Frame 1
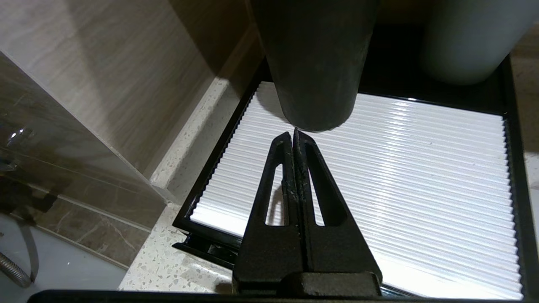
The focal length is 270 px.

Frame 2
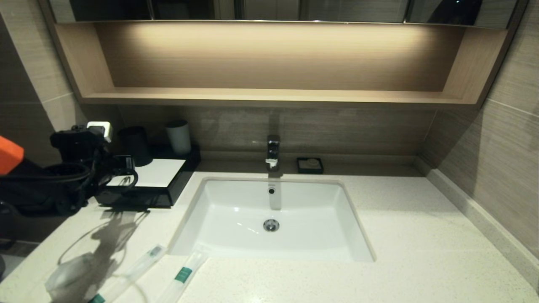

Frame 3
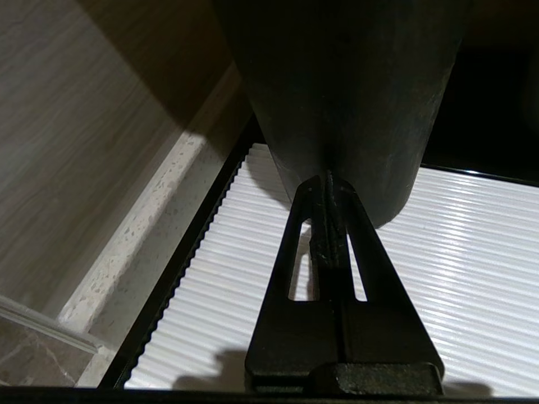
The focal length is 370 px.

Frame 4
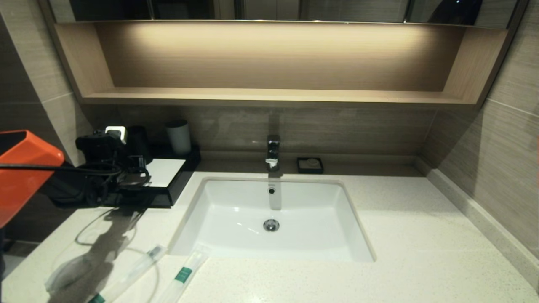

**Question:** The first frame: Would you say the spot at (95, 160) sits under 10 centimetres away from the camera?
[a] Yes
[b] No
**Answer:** [b]

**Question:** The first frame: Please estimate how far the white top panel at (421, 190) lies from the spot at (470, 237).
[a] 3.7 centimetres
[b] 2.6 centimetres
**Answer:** [a]

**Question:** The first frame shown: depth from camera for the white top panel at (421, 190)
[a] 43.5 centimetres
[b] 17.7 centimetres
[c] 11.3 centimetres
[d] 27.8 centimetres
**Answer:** [b]

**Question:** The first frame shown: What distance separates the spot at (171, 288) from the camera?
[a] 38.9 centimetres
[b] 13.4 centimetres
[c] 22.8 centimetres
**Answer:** [c]

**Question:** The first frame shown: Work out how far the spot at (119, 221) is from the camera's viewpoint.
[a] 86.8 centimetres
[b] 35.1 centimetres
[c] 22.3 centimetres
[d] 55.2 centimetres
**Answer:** [d]

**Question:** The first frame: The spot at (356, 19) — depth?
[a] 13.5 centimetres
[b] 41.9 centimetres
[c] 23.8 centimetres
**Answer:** [a]

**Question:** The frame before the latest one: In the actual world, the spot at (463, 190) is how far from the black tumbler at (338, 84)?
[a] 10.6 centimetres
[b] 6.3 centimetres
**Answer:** [a]

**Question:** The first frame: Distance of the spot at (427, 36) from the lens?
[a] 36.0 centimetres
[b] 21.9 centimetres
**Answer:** [b]

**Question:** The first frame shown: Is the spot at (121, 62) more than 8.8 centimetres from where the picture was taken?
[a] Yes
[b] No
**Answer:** [a]

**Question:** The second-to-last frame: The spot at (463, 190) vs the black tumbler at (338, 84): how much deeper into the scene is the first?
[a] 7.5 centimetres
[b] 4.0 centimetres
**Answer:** [a]

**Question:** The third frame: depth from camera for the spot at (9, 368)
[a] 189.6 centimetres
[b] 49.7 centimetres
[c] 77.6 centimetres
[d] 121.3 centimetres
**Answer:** [b]

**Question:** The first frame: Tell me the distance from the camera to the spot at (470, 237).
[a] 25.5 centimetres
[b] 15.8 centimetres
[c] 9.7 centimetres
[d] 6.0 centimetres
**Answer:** [b]

